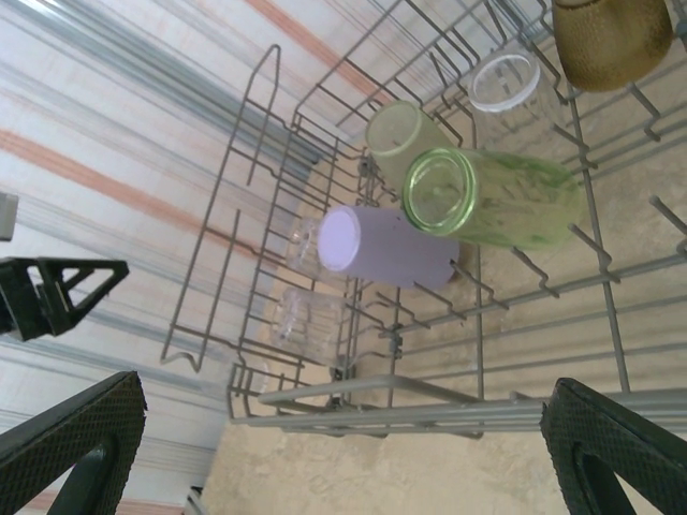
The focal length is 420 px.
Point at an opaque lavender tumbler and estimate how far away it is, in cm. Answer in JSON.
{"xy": [370, 244], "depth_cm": 36.5}
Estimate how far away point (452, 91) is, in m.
0.625
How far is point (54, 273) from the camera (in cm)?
37.0
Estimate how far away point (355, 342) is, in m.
0.501
